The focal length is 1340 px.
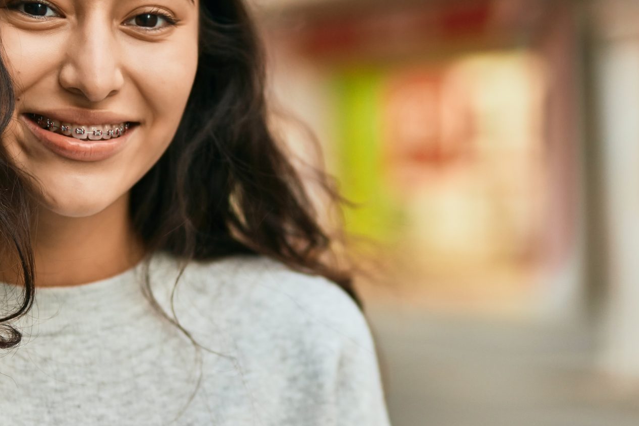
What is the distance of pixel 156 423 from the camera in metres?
1.41

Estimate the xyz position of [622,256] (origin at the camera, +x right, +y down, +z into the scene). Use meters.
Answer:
(2.46, 0.36, 10.98)

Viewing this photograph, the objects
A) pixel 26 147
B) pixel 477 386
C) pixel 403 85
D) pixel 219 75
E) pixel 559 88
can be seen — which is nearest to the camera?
pixel 26 147

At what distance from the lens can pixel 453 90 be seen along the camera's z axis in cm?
1815

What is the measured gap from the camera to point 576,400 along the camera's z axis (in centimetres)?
1004

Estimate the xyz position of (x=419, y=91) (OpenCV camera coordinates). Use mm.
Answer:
(1383, -1696, 18778)

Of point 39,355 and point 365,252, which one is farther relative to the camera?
point 365,252

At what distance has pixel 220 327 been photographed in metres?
1.49

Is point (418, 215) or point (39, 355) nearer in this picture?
point (39, 355)

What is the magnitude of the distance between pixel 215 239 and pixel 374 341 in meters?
0.23

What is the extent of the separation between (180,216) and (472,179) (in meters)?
16.8

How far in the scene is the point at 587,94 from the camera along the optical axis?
16103 mm

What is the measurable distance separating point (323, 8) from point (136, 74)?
1807 centimetres

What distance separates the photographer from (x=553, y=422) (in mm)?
9171

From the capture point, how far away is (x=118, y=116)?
1372 millimetres

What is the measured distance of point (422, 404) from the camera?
33.0 ft

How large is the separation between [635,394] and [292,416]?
9.18 m

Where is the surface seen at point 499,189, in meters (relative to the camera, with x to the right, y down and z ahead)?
(2.37, -0.31, 17.77)

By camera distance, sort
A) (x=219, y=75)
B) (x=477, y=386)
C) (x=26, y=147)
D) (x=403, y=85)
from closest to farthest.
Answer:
(x=26, y=147)
(x=219, y=75)
(x=477, y=386)
(x=403, y=85)

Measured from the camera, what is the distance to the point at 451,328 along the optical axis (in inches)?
600

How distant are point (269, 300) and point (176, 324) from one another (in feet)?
0.41

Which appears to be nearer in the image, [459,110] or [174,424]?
[174,424]

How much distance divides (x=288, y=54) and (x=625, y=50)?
9103mm
